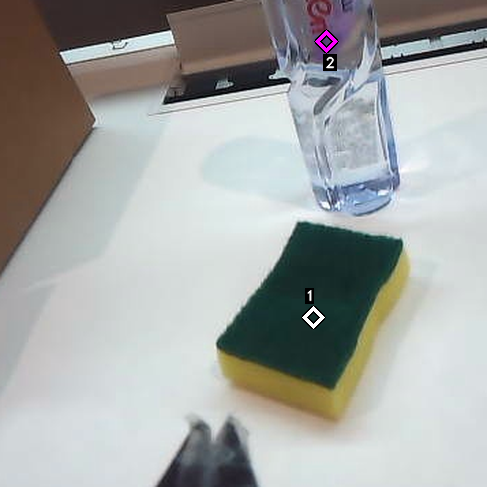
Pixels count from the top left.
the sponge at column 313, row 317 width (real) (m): 0.069
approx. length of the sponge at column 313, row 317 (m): 0.106
